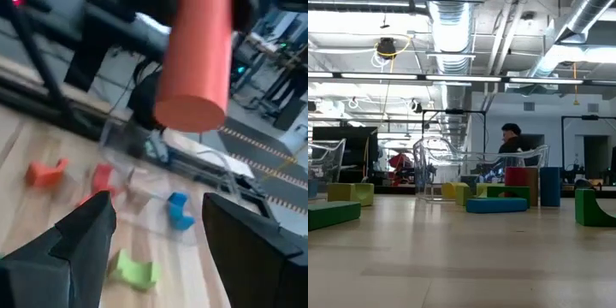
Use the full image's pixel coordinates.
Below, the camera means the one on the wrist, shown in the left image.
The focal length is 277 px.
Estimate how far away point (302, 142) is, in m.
4.66
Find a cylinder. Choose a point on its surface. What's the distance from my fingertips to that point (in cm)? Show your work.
Where the fingertips would meet: pixel (159, 203), depth ≈ 10.9 cm
Cylinder: pixel (197, 60), depth ≈ 10.6 cm
Ahead = object depth - fingertip depth = 10.6 - 10.9 = -0.3 cm
Right of the fingertips ≈ 1.4 cm
Down from the fingertips ≈ -5.5 cm
Total distance = √(ahead² + right² + down²) = √((-0.3)² + 1.4² + (-5.5)²) = 5.7 cm
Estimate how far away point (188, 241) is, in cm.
49.4
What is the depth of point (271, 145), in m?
3.86
